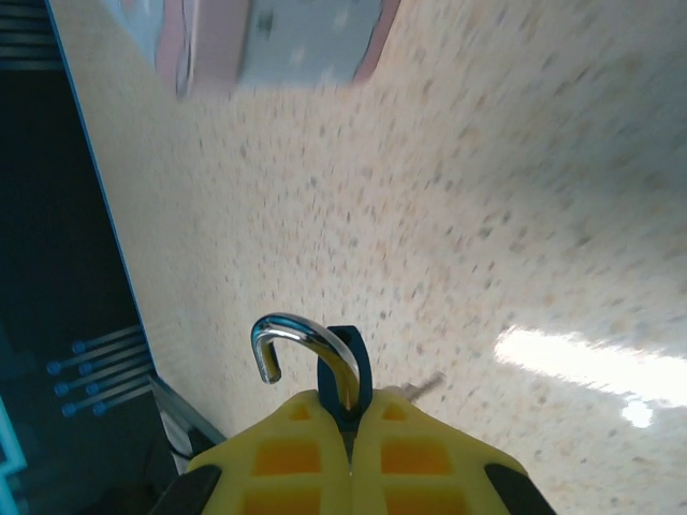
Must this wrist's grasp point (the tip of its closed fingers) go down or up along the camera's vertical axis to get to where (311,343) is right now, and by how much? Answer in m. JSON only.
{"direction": "up", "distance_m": 0.018}

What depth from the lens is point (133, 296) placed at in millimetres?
677

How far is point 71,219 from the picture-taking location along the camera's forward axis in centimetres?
65.6

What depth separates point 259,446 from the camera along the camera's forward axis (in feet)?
0.228

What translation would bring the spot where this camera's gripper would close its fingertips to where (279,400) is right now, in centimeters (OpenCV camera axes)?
(-5.1, 7.1, 22.5)

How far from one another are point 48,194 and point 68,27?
0.816 ft

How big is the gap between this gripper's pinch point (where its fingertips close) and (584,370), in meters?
0.081

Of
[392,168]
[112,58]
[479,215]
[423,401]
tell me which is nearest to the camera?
[479,215]

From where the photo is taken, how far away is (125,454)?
2.350 feet

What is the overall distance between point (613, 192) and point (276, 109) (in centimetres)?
16.5

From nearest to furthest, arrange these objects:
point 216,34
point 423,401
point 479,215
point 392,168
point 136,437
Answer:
point 216,34 < point 479,215 < point 392,168 < point 423,401 < point 136,437

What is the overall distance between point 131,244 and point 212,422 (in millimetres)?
263

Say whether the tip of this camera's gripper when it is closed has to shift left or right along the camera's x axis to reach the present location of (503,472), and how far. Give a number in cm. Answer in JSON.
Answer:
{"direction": "right", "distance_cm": 2.2}

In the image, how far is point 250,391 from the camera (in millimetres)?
362

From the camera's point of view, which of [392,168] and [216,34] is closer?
[216,34]

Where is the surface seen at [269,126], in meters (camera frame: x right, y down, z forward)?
(-0.041, -0.074, 0.228)

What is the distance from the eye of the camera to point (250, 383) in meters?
0.355

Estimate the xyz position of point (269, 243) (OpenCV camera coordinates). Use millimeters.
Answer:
(-47, -12, 264)

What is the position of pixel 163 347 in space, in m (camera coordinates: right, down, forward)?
(-0.253, 0.119, 0.584)

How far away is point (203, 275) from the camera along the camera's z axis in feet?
1.227

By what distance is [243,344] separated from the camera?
344mm

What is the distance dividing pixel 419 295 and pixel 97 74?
48.9cm

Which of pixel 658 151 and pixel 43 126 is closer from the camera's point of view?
pixel 658 151

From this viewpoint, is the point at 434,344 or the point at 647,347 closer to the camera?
the point at 647,347

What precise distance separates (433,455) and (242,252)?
24.8 centimetres

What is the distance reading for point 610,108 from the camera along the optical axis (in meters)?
0.106

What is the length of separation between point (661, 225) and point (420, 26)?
97 millimetres
